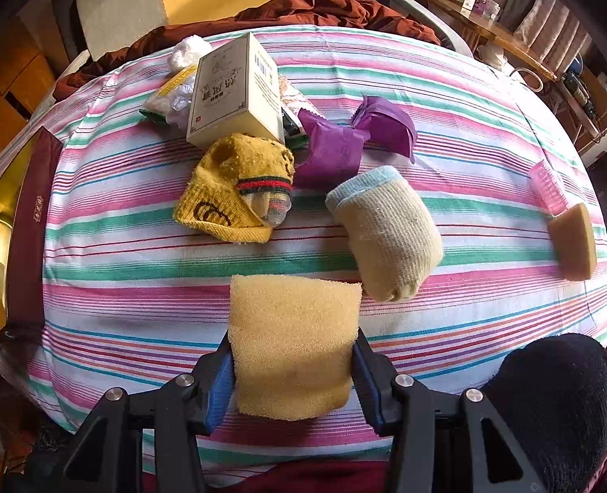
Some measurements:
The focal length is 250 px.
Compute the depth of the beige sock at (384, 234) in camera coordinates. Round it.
Depth: 13 centimeters.

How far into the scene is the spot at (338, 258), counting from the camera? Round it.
Maybe 16 centimeters.

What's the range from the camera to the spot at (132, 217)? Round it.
17 centimeters.

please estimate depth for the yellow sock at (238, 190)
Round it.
Somewhere near 13 centimeters.

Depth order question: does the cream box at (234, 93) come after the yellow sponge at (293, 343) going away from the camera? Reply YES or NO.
YES.

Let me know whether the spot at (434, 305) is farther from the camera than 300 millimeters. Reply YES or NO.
NO.

